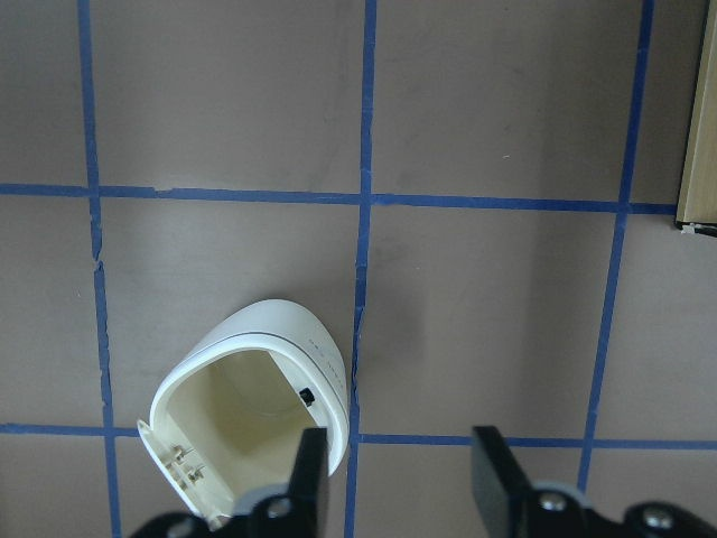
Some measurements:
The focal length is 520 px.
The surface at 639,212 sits 18.5 in from the camera.
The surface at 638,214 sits 18.5 in from the camera.
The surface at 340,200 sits 18.3 in from the camera.
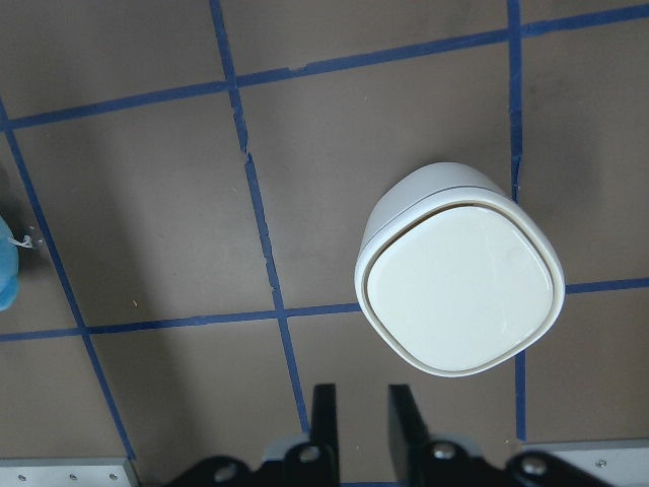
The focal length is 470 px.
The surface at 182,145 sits 17.5 in from the camera.
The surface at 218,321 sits 20.2 in from the camera.
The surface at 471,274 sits 12.2 in from the camera.
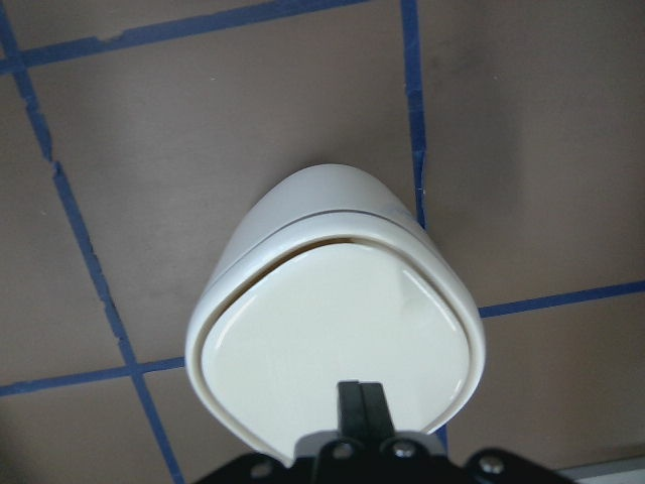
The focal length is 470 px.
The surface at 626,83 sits 11.6 in from the camera.
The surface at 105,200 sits 12.4 in from the camera.
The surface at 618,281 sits 13.9 in from the camera.
